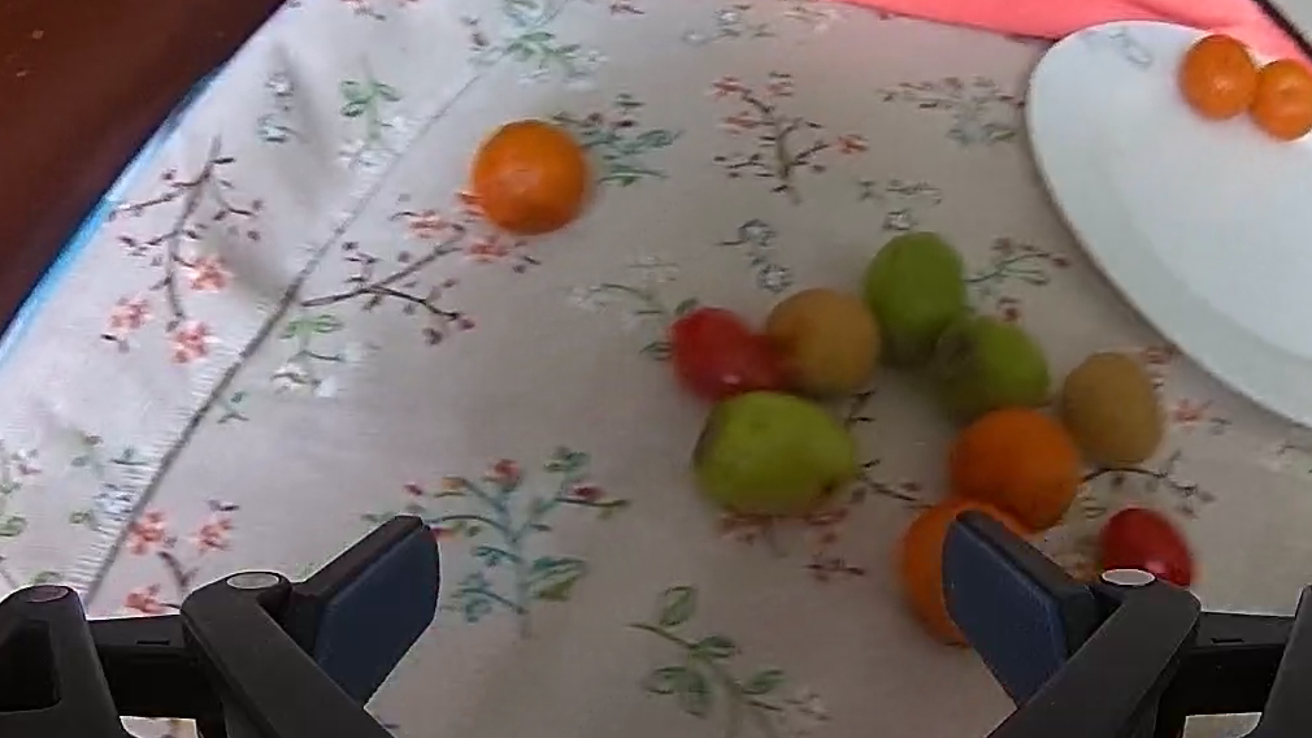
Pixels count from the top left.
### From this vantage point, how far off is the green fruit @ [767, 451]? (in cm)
20.7cm

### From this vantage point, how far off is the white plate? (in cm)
29.7cm

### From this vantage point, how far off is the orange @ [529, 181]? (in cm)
25.4cm

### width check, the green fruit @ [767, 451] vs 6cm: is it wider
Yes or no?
No

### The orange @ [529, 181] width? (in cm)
3.1cm

